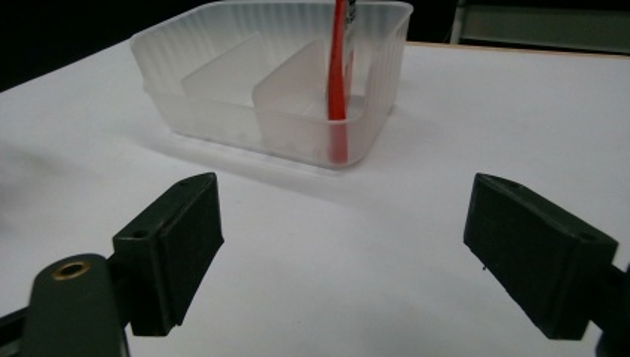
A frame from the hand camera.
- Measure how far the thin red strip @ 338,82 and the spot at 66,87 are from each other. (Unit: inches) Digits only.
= 17.3
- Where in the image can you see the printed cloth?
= Not in this picture.
